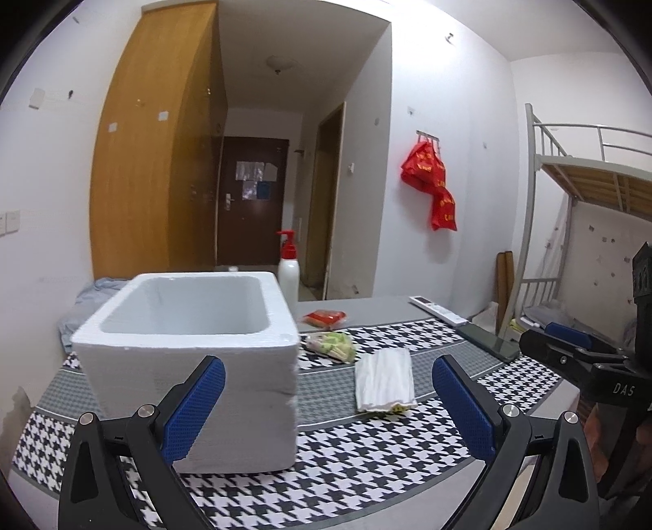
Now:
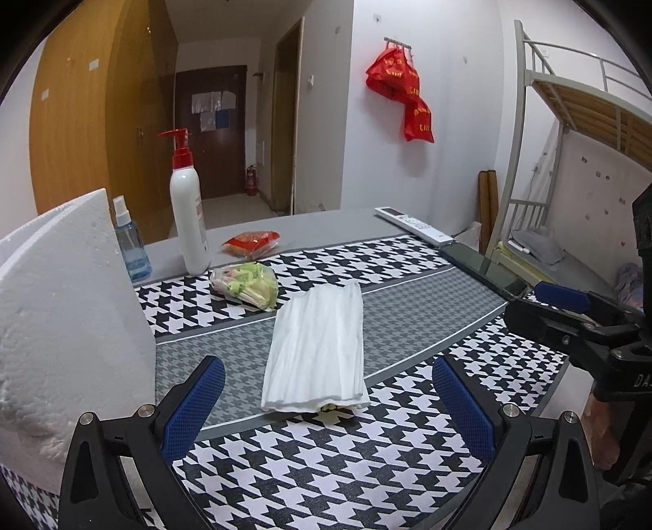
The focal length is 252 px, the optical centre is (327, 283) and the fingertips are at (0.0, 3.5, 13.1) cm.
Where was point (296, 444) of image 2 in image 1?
[376, 430]
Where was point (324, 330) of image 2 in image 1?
[391, 370]
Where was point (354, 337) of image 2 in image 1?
[407, 375]
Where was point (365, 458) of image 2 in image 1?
[414, 437]
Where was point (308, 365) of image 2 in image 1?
[383, 387]
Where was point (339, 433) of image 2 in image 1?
[399, 425]
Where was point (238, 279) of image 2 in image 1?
[328, 341]
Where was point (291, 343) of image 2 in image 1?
[370, 378]
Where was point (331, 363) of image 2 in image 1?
[396, 385]
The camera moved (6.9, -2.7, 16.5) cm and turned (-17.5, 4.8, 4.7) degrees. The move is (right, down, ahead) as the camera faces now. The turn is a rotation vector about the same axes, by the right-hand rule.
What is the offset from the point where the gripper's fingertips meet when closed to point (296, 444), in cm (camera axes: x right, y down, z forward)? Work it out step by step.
Match in image 1: (376, 430)
Lens distortion: significant, but it mostly cancels in the depth
With the camera's turn undone = (376, 430) rotated by (17.5, -4.8, -4.7) degrees = (357, 336)
Shift in y = 336 − 444 = -108 px
Pixels from centre = 336 − 283 = 53 px
Depth = (focal length × move down − pixels from centre × move ahead) ÷ shift = (252 × (-2.7) − 53 × 16.5) ÷ (-108) = (-680.4 − 874.5) ÷ (-108) = -1554.9 ÷ (-108) = 14.4 cm
Right of the camera ≈ -2.1 cm
Down from the camera ≈ 10.8 cm
Offset = (right, down, depth) − fingertips = (-2.1, 10.8, 14.4) − (0.0, 3.5, 13.1) = (-2.1, 7.3, 1.3) cm
Between the fingers? no
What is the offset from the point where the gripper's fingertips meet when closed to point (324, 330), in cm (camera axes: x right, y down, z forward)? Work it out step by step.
Match in image 1: (391, 370)
Lens distortion: too large to triangulate
Depth ≈ 20.1 cm
Right of the camera = (x − centre x) × depth ÷ focal length = (324 − 327) × 20.1 ÷ 252 = -0.2 cm
Down from the camera = (y − centre y) × depth ÷ focal length = (330 − 283) × 20.1 ÷ 252 = 3.7 cm
Offset = (right, down, depth) − fingertips = (-0.2, 3.7, 20.1) − (0.0, 3.5, 13.1) = (-0.2, 0.2, 7.0) cm
Between the fingers? no
